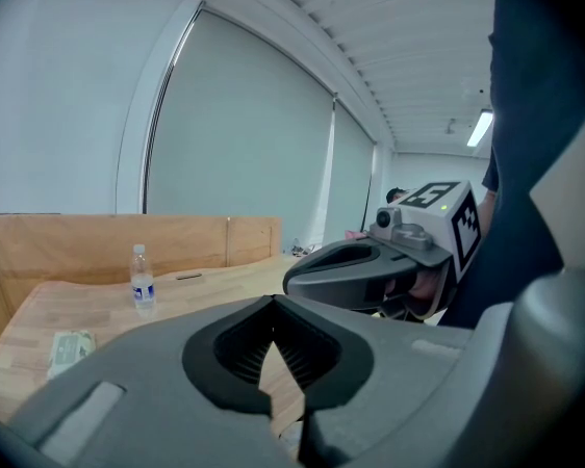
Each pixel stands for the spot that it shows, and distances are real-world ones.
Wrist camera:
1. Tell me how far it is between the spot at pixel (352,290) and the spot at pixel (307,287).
My estimate is 0.035 m.
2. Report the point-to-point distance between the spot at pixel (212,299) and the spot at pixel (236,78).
~1.421 m
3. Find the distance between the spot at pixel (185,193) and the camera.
0.819 m.
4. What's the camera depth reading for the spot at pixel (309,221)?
Estimated at 1.867 m.
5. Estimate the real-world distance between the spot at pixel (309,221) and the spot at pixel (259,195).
The distance is about 0.799 m.
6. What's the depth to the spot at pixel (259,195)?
The camera is 1.247 m from the spot at pixel (259,195).
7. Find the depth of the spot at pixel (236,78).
It's about 0.789 m away.
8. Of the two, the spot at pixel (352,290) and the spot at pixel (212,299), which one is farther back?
The spot at pixel (212,299) is the more distant one.
